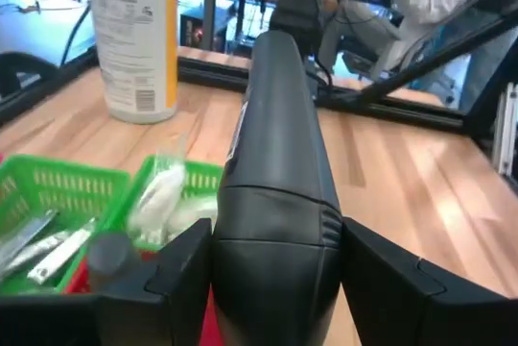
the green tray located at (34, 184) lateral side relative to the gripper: left
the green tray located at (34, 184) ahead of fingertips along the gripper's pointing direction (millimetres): 178
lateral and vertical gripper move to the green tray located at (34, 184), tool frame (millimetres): left: 218; down: 53
